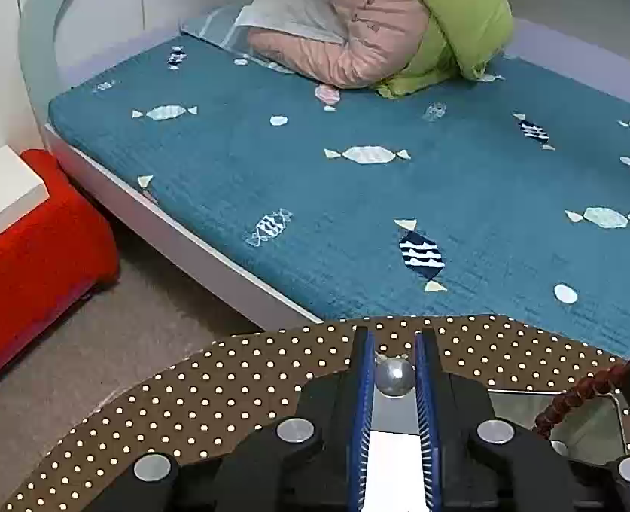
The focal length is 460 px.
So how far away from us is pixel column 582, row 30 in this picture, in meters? 1.14 m
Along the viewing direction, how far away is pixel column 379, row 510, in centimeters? 22 cm
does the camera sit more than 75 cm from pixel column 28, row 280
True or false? True
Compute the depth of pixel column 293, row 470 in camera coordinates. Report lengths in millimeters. 77 mm
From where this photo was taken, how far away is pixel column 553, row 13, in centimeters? 118 cm
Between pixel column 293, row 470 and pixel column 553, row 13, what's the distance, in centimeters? 155 cm
